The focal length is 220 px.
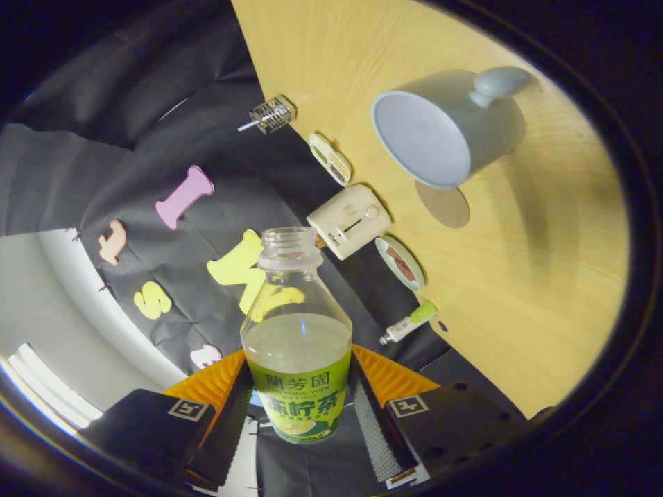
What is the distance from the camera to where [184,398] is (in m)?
0.058

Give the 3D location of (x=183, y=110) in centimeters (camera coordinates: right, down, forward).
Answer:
(-63.5, -74.1, 64.4)

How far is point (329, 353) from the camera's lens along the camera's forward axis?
0.316 feet

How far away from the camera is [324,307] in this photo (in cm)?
10.6

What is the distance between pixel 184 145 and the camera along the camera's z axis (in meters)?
0.696

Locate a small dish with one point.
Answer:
[400,263]

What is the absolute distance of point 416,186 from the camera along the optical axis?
349 mm

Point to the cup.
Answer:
(441,127)

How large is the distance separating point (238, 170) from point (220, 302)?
643mm

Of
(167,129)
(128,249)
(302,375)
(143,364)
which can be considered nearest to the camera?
(302,375)

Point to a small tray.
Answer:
(329, 159)

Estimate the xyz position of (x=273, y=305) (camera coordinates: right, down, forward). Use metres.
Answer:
(-0.027, 0.031, 0.101)

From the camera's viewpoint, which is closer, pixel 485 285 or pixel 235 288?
pixel 485 285

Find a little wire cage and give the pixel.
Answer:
(270, 114)

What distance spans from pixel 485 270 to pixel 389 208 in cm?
27.0

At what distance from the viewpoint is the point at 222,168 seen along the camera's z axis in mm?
732

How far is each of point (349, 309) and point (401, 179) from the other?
0.623m

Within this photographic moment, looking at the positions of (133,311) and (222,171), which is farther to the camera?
(133,311)

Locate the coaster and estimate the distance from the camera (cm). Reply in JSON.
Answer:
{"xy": [444, 206], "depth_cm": 31.4}

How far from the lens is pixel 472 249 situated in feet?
1.010

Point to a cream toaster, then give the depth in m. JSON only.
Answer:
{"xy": [349, 219], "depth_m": 0.473}

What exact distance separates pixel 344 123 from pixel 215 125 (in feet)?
2.124

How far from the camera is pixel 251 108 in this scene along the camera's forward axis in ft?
2.210
